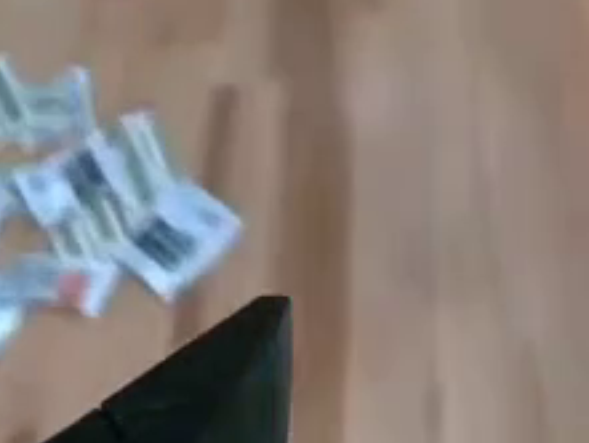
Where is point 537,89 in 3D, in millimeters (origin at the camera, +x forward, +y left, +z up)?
(462, -135, 73)

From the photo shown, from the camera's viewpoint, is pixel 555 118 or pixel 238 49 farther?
pixel 238 49

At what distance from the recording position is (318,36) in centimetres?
52.7

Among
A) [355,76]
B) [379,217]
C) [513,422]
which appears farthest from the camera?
[355,76]

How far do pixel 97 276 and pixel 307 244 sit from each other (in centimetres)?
11.1

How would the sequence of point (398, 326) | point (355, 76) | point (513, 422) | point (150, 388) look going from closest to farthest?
point (150, 388), point (513, 422), point (398, 326), point (355, 76)

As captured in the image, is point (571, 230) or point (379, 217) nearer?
point (571, 230)

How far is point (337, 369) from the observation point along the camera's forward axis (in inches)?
15.73

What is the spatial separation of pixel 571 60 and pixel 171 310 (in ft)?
0.84

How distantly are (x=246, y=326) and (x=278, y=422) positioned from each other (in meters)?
0.01

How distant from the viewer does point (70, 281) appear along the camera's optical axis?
462mm

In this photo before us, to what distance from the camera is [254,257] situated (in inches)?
17.57

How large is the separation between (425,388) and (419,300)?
4.5cm

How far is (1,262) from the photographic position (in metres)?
0.48

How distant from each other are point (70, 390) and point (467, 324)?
19.1cm

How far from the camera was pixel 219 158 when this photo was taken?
19.27 inches

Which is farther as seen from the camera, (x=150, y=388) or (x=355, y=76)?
(x=355, y=76)

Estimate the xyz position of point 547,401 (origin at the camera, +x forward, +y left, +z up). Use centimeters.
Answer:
(36.6, -11.0, -7.7)

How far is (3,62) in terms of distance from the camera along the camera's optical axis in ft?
1.89

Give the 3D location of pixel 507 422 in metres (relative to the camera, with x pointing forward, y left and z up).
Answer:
(0.365, -0.092, -0.086)

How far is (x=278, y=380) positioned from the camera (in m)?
0.10

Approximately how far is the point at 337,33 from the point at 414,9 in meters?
0.05

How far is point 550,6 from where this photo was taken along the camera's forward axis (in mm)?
494
